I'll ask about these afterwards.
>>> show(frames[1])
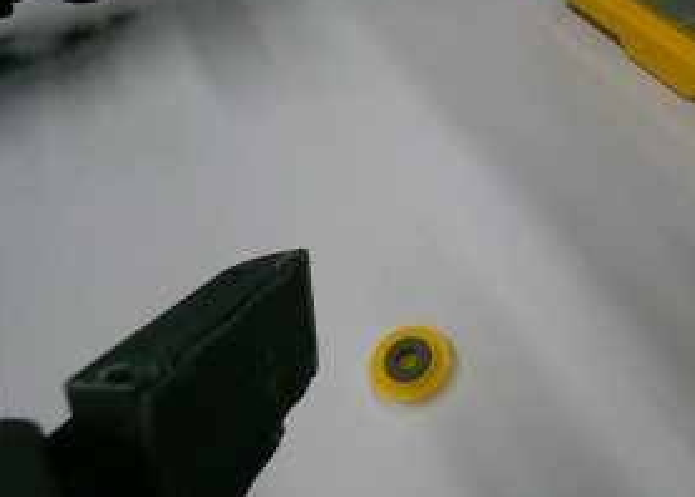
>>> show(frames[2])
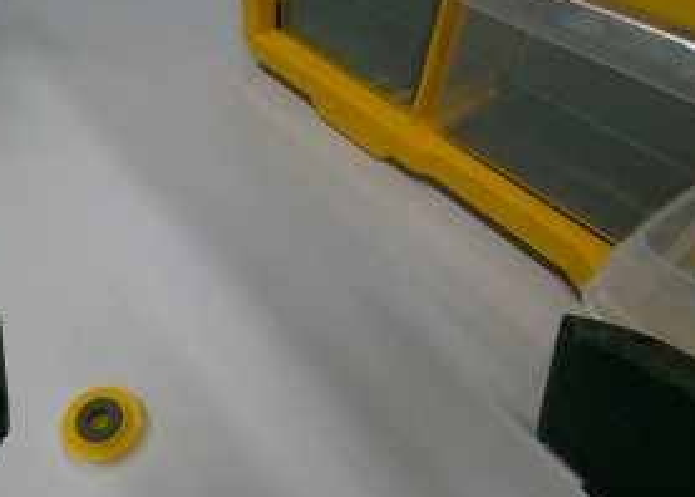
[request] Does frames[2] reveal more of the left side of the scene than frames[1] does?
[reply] no
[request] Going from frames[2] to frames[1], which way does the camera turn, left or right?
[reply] left
